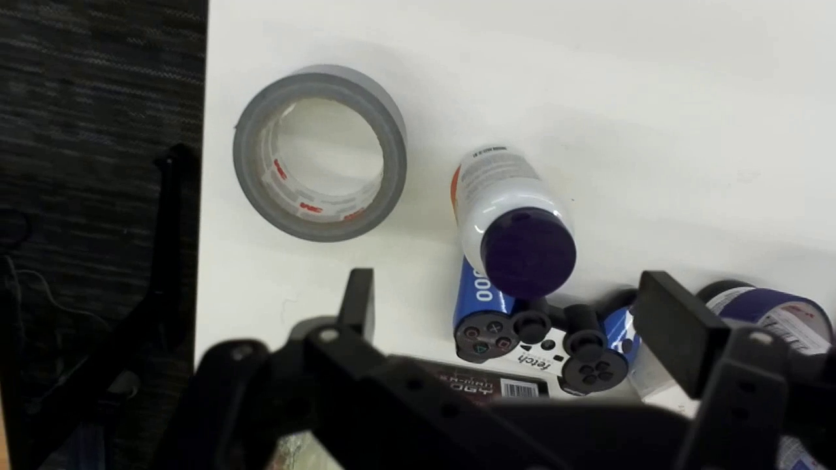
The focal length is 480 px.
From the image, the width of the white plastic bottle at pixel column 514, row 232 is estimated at 2 inches.
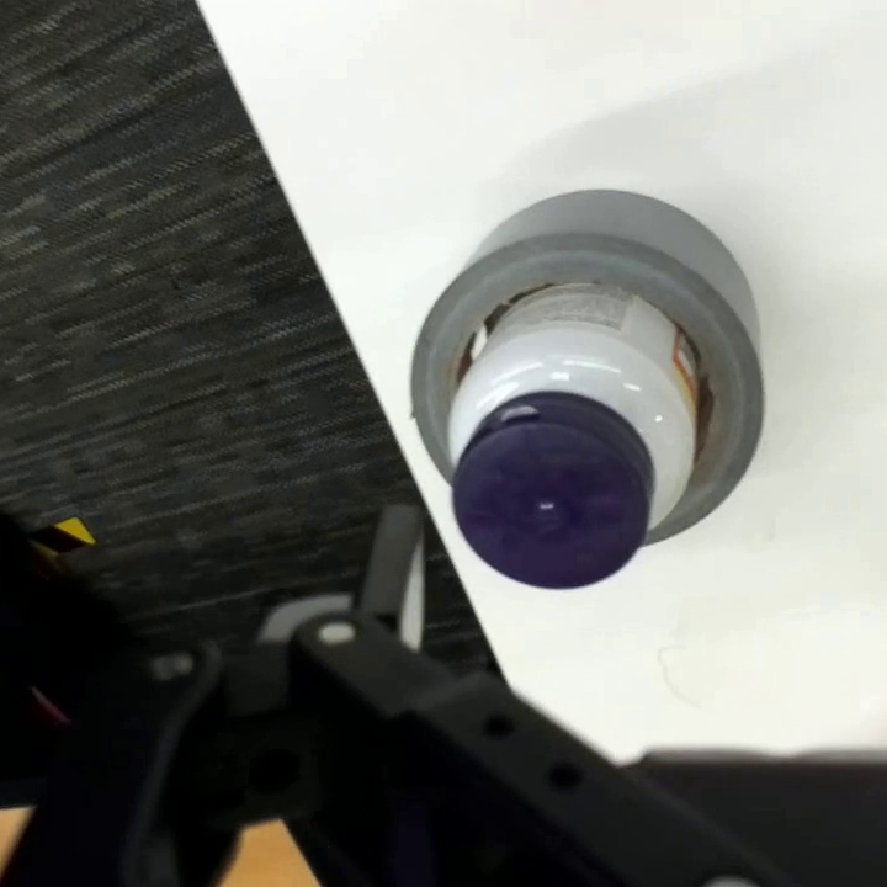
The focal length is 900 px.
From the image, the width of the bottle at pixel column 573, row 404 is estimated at 2 inches.
